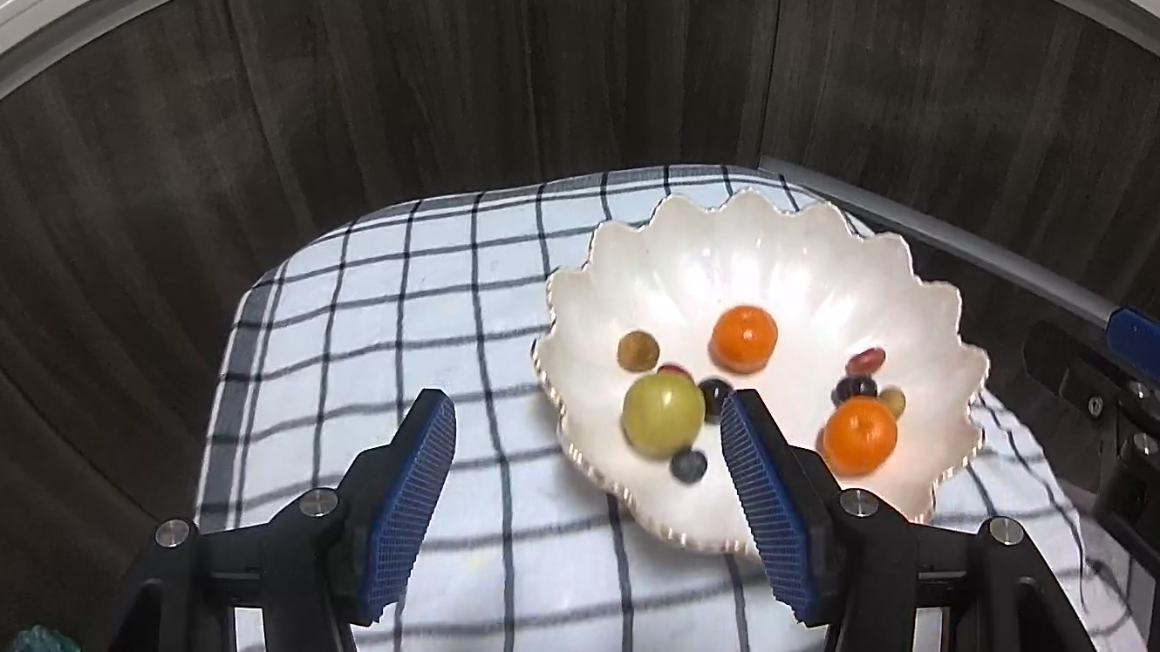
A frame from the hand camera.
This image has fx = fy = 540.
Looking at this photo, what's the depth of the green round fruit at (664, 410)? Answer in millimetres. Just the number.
284
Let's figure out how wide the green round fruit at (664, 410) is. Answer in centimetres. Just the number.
4.6
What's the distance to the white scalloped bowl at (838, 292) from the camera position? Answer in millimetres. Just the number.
375
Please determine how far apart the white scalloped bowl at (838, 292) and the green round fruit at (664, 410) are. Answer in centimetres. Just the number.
18.3
